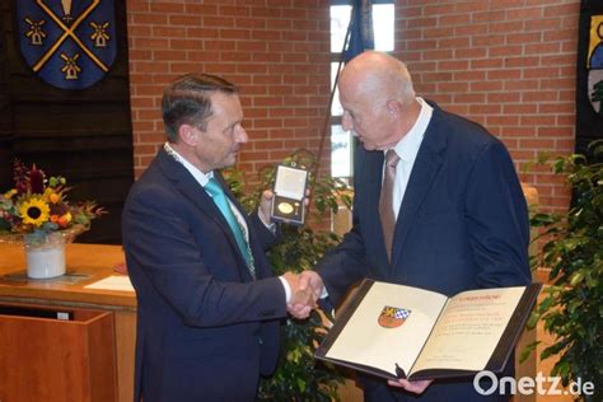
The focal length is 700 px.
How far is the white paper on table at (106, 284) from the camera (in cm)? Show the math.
Opposite edges: (84, 286), (134, 289)
True size ≈ 19.6 cm
Size in pixels = √((134 - 84)² + (289 - 286)²) = 50 px
Distance = focal length · true size / size in pixels = 700 · 19.6 / 50 = 274.4 cm
